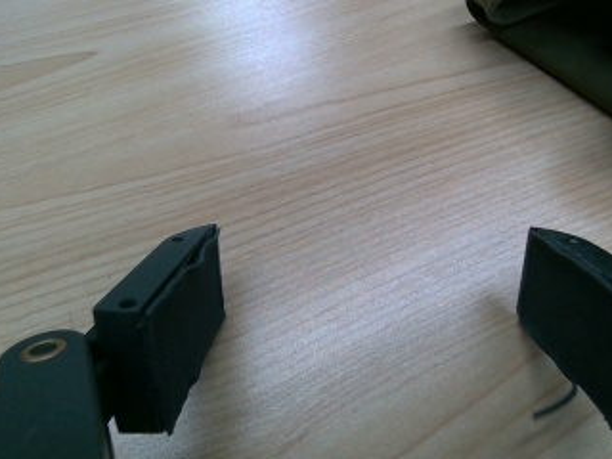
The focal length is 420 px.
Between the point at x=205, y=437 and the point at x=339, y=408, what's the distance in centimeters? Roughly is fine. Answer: Roughly 3cm
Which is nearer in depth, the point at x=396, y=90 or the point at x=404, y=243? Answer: The point at x=404, y=243
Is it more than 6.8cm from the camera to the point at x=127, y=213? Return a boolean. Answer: True
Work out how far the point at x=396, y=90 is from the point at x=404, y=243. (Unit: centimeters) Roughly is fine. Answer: Roughly 6cm
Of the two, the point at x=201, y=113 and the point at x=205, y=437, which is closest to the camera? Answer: The point at x=205, y=437
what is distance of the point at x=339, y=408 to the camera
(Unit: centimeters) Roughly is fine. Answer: Roughly 9cm
